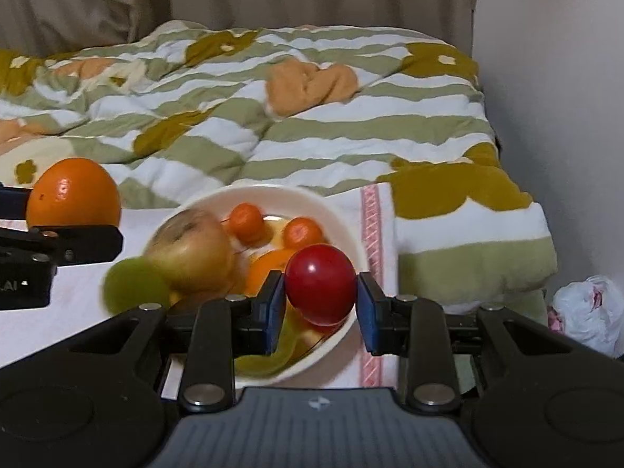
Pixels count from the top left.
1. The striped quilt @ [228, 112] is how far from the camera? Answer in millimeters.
797 mm.
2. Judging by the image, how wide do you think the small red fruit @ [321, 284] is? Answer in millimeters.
28 mm.
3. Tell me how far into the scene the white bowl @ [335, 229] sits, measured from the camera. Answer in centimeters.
34.0 cm.
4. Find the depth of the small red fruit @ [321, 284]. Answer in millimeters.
131 mm.
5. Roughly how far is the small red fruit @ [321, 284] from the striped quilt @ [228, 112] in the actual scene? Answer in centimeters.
71.7 cm.
